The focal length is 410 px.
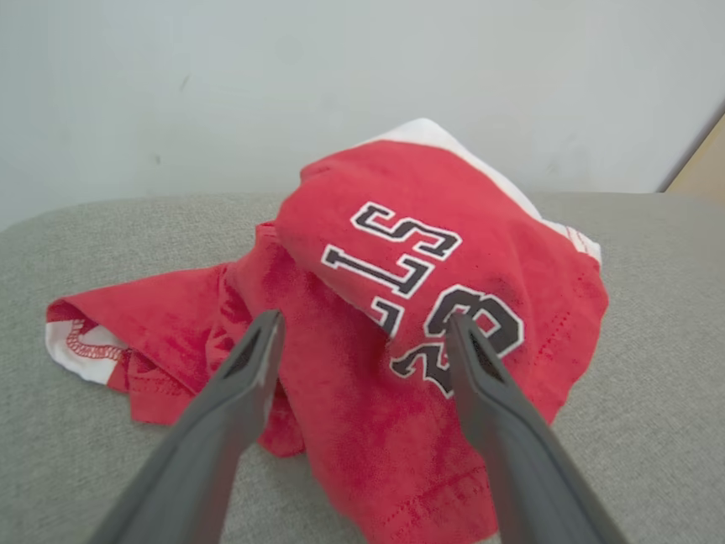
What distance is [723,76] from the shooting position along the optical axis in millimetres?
778

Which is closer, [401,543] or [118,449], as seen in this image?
[401,543]

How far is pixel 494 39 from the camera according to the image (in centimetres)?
56.2

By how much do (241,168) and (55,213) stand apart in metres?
0.288

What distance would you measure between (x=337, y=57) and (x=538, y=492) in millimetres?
524

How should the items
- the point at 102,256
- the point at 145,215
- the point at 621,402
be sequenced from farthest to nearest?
the point at 145,215, the point at 102,256, the point at 621,402

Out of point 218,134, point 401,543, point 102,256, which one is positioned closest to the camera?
point 401,543

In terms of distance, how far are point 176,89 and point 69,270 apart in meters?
0.303

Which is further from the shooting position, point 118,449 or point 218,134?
point 218,134

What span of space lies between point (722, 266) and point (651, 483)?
1.064ft

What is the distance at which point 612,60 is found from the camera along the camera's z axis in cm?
66.9

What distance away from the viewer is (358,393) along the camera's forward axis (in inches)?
5.18

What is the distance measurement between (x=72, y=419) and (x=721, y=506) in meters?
0.279

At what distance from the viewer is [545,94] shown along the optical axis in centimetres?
66.1

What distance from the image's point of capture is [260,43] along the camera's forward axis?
1.485ft

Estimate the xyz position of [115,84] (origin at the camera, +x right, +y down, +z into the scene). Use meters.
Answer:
(-0.250, -0.189, 0.420)

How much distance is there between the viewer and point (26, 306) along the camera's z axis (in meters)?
0.201

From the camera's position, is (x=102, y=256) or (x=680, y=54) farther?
(x=680, y=54)

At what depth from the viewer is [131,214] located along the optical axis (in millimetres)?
264

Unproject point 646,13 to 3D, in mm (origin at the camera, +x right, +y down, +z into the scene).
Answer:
(443, -405, 634)

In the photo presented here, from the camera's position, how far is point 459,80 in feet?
1.905

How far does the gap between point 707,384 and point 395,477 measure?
22.3cm

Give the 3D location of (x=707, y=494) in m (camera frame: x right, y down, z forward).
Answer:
(0.157, 0.101, 0.171)
